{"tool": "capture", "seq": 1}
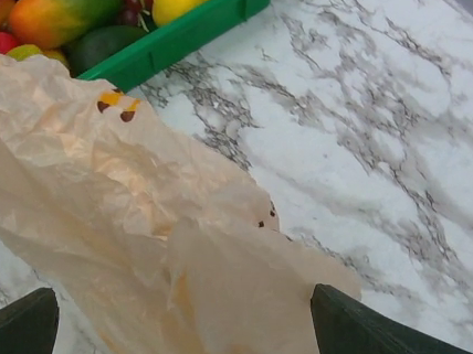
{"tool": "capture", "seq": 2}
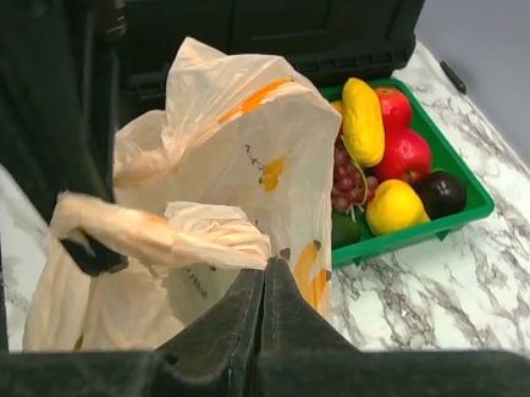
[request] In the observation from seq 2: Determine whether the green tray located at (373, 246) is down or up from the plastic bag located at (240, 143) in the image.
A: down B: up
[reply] A: down
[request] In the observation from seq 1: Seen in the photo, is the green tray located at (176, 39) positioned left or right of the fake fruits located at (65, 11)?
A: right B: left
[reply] A: right
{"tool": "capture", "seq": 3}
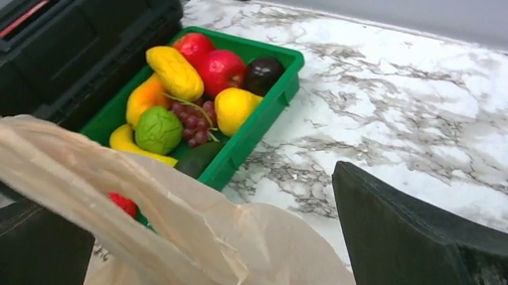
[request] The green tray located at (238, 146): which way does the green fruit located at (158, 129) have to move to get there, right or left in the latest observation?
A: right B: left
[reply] A: right
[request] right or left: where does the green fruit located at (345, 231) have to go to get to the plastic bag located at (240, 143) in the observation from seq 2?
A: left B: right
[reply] A: left
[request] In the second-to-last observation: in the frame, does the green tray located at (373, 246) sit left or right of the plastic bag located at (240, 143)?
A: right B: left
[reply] A: right
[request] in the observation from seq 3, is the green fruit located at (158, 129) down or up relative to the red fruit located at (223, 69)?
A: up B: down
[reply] B: down
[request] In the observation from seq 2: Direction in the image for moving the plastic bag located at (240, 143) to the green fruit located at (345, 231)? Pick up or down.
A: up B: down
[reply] B: down
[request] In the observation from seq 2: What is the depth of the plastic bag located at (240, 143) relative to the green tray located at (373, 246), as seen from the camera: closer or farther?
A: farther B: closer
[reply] B: closer
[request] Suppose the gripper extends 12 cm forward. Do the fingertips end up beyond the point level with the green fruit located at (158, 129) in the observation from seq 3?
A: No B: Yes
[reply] A: No
